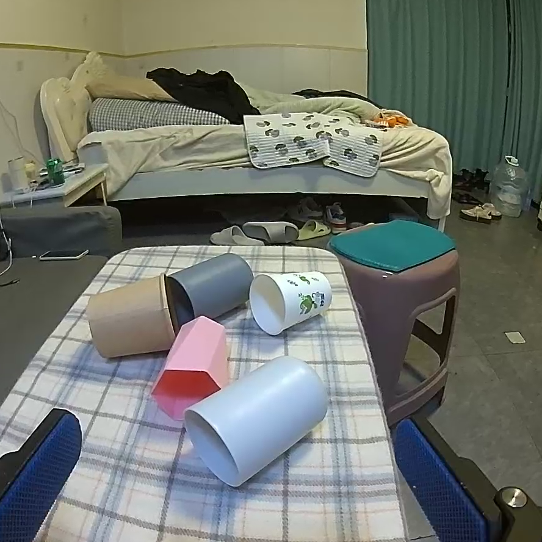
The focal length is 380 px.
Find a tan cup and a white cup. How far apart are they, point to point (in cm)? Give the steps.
Tan cup: at (133, 320), depth ≈ 37.3 cm
White cup: at (282, 298), depth ≈ 40.7 cm
Difference across the image ≈ 15.6 cm
Depth difference = 40.7 - 37.3 = 3.4 cm
Distance = √(difference across the image² + depth difference²) = √(15.6² + 3.4²) = 16.0 cm
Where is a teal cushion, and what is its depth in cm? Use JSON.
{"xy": [397, 246], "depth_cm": 74.4}
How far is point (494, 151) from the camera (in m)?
2.926
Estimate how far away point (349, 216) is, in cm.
203.8
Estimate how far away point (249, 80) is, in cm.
277.8
